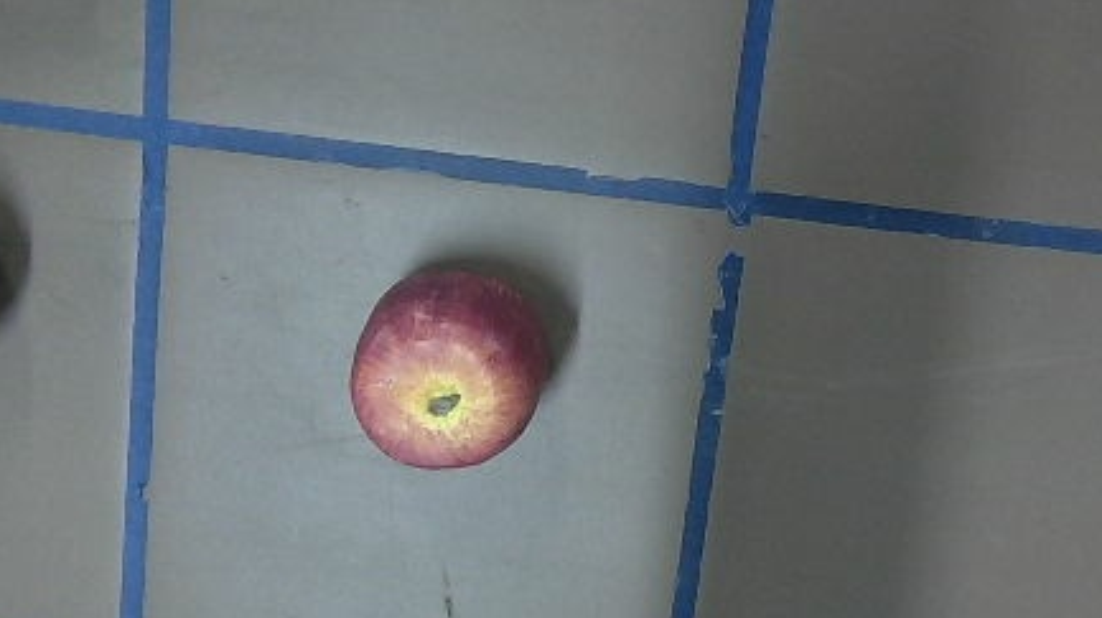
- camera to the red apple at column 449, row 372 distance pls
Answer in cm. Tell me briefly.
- Along the camera's viewing axis, the red apple at column 449, row 372 is 43.5 centimetres out.
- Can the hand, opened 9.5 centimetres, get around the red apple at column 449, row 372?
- Yes
